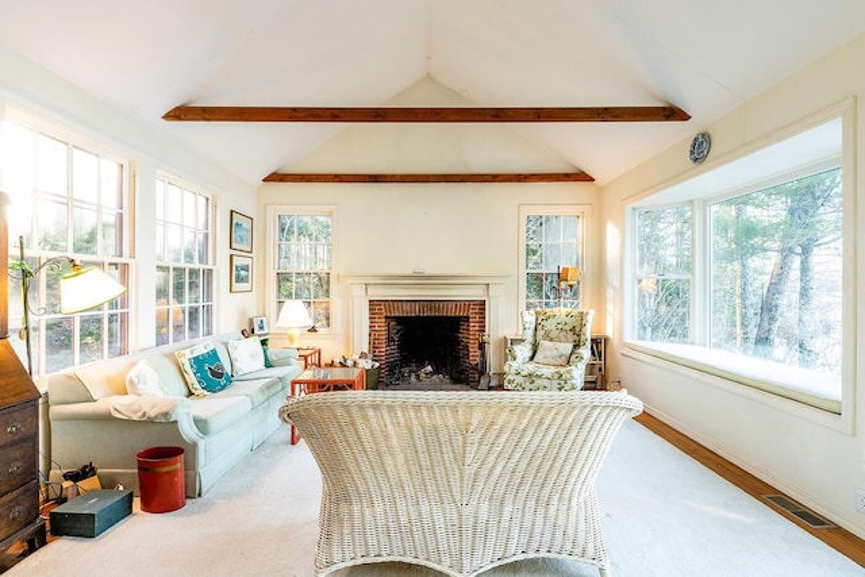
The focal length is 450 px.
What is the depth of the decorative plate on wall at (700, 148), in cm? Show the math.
Opposite edges: (707, 132), (693, 164)
True size ≈ 28.7 cm
Size in pixels = sqrt((707 - 693)^2 + (164 - 132)^2) = 35 px
Distance from the camera = focal length * true size / size in pixels = 450 * 28.7 / 35 = 369.0 cm
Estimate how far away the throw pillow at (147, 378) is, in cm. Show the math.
Opposite edges: (125, 388), (164, 388)
True size ≈ 24.8 cm
Size in pixels = 164 - 125 = 39 px
Distance from the camera = focal length * true size / size in pixels = 450 * 24.8 / 39 = 286.2 cm
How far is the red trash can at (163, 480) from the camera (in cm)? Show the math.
Opposite edges: (160, 446), (160, 513)
True size ≈ 36.9 cm
Size in pixels = 513 - 446 = 67 px
Distance from the camera = focal length * true size / size in pixels = 450 * 36.9 / 67 = 247.8 cm
